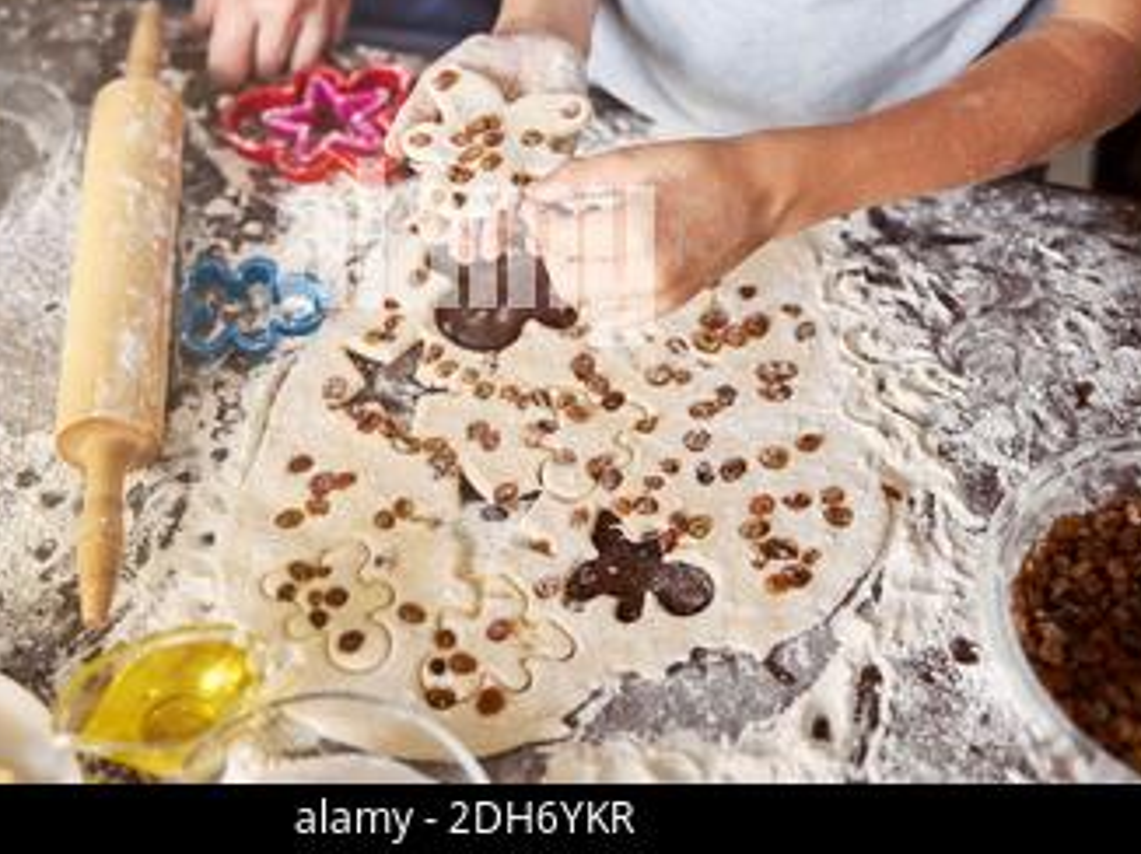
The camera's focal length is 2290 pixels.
Determine the length of the blue cookie cutter at (246, 302). In mm, please.
Answer: 76 millimeters.
Tell me the actual length of the flower shaped cookie cutter at (320, 124). In mm, please.
Answer: 96 millimeters.
how wide the rolling pin at (120, 306) is (mm)?
Answer: 50 millimeters.
Ignore everything else; how wide is the gingerbread man dough shape at (488, 145) (mm)?
Answer: 75 millimeters.
